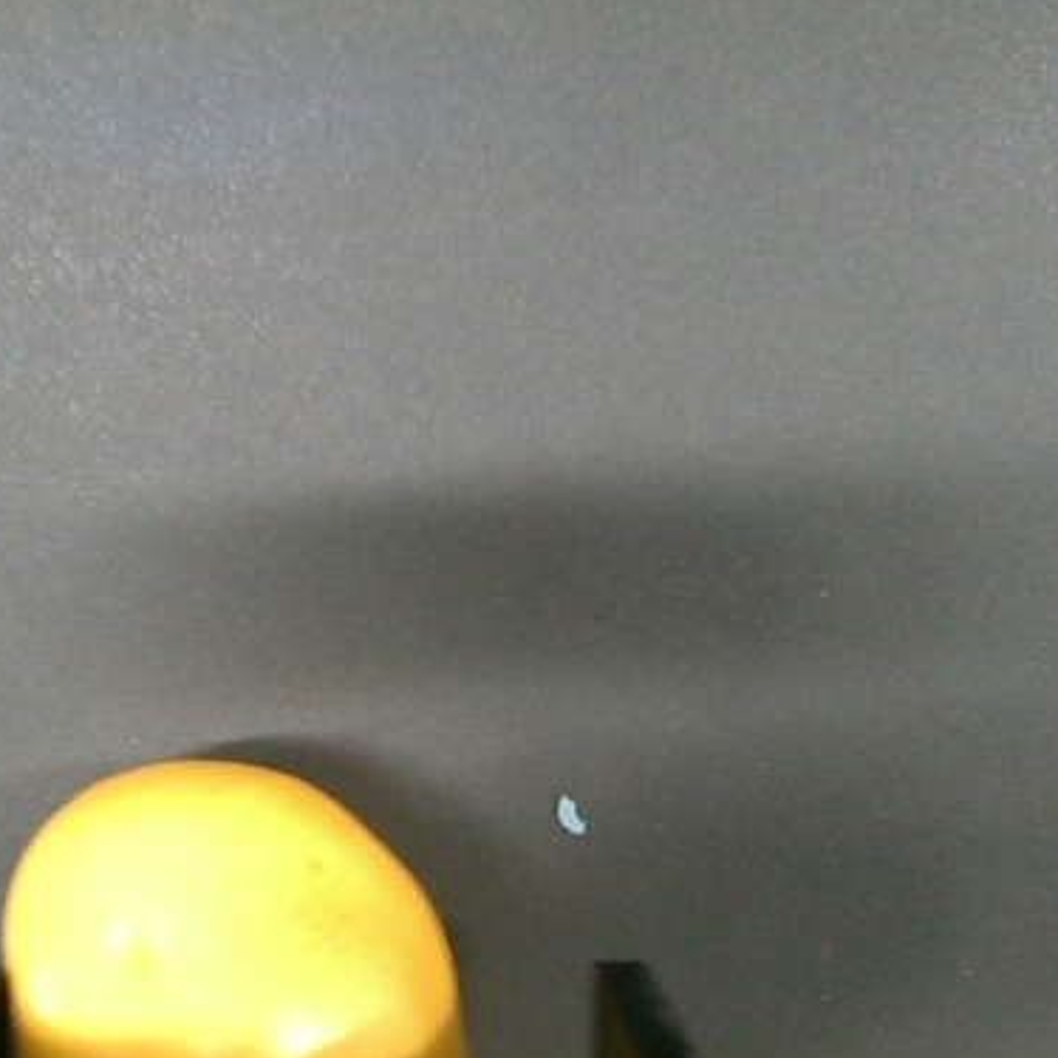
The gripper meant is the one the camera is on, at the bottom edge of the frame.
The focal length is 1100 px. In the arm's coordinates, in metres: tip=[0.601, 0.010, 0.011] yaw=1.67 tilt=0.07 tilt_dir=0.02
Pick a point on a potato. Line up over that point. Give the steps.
Potato: at (233, 1033)
Spot straight below the gripper: (307, 1046)
Offset right in the image ≈ -0.005 m
Offset up in the image ≈ 0.020 m
Image right, in the arm's axes = (cos(yaw), sin(yaw)) = (cos(1.67), sin(1.67)) = (-0.099, 0.995)
Image up, in the arm's axes = (-sin(yaw), cos(yaw)) = (-0.995, -0.099)
Move = offset right × image right + offset up × image up = -0.005 × (-0.099, 0.995) + 0.020 × (-0.995, -0.099) = (-0.019, -0.007) m
Target = tip + move = (0.601, 0.010) + (-0.019, -0.007) = (0.582, 0.003) m
Length of the move = √((-0.019)² + (-0.007)²) = 0.02025 m
Lined up before moving (within 0.02 m)? 0.02025 ≥ 0.02, so no
